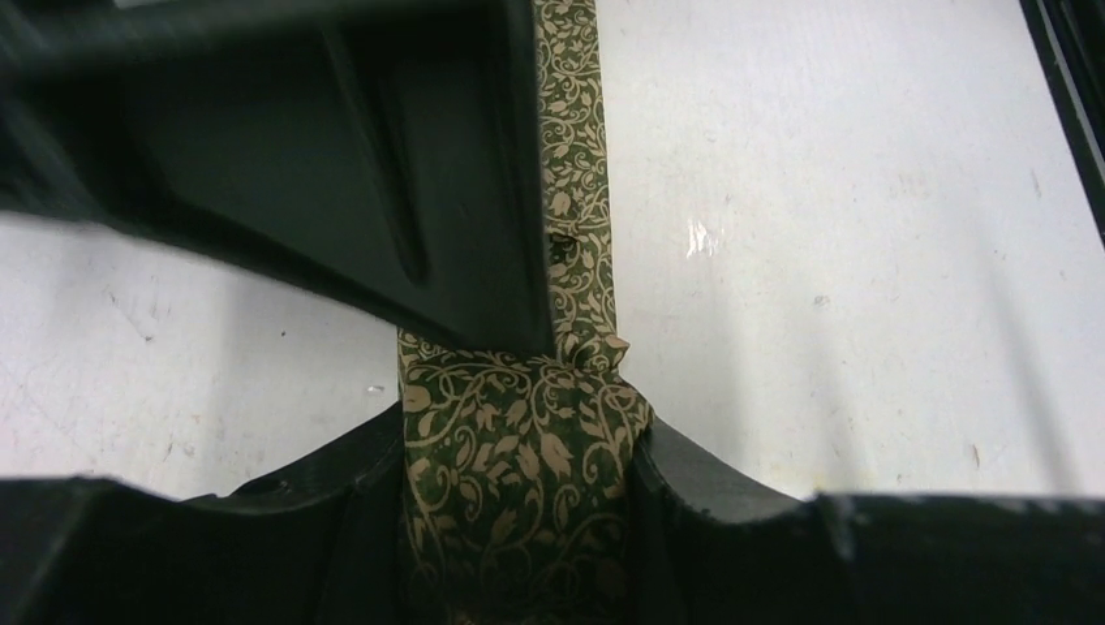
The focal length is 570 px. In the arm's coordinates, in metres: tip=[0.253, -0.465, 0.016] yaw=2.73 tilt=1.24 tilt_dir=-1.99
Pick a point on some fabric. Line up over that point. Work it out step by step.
Fabric: at (523, 429)
Where the gripper would land: (530, 383)
Gap right in the picture ≈ 0.000 m
Gap up in the picture ≈ -0.020 m
Picture right, in the arm's axes = (cos(yaw), sin(yaw)) = (cos(2.73), sin(2.73)) = (-0.916, 0.400)
Picture up, in the arm's axes = (-sin(yaw), cos(yaw)) = (-0.400, -0.916)
Move = gap right × picture right + gap up × picture up = 0.000 × (-0.916, 0.400) + (-0.020) × (-0.400, -0.916) = (0.008, 0.018) m
New position = tip + move = (0.253, -0.465) + (0.008, 0.018) = (0.261, -0.447) m
Distance to move = √(0.008² + 0.018²) = 0.01970 m
Already lined up (within 0.02 m)? 0.01970 < 0.02, so yes
